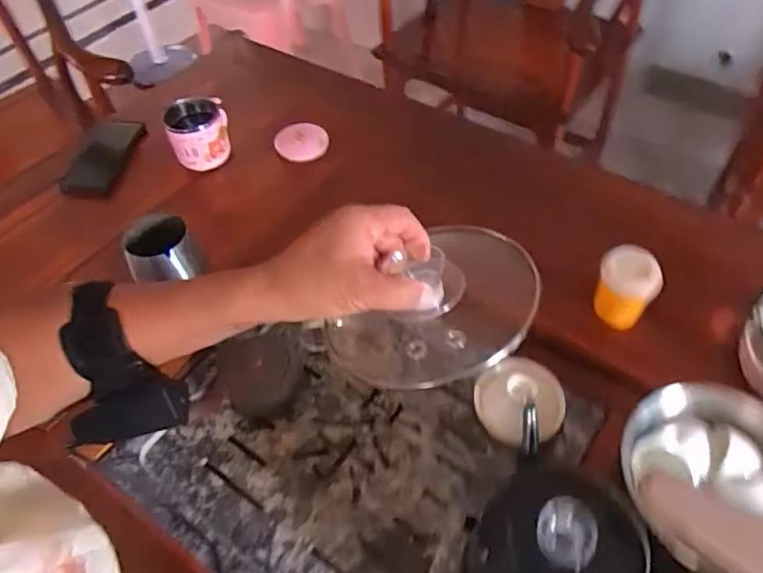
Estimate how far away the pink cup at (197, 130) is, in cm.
85.4
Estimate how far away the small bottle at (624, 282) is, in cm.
63.8
